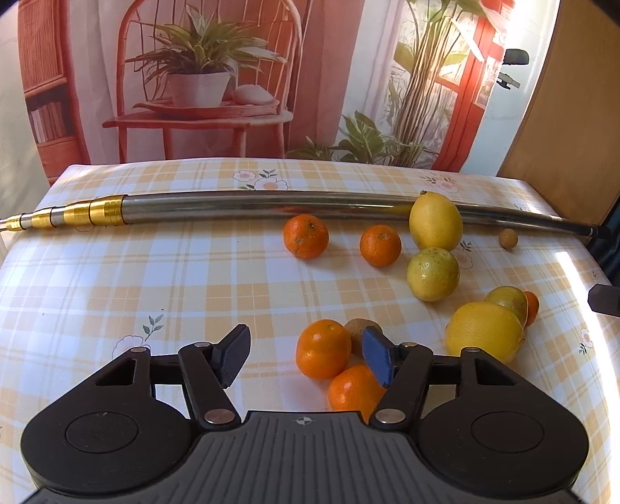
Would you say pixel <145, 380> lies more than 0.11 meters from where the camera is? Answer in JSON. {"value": false}
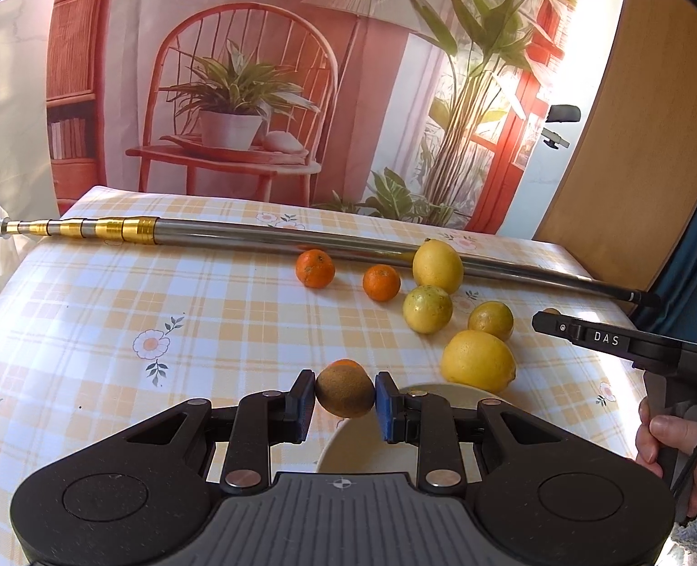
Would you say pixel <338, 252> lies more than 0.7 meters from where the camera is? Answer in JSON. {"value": false}
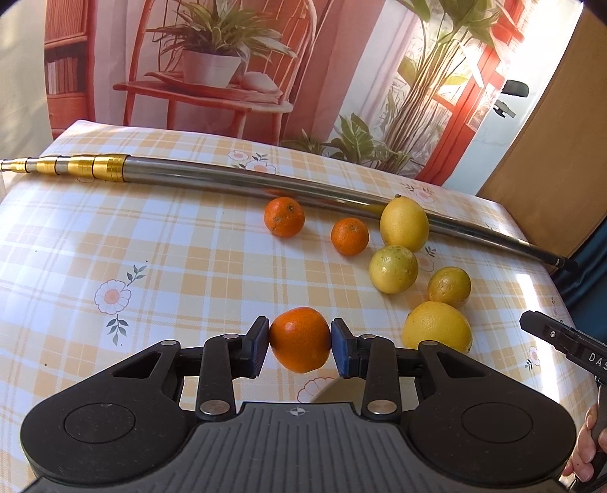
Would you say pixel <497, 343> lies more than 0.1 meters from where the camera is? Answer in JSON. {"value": true}
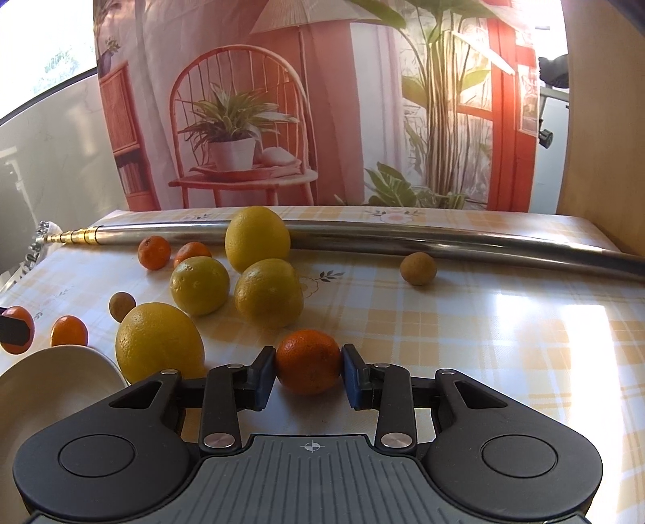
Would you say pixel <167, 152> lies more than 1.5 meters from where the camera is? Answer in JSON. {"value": false}
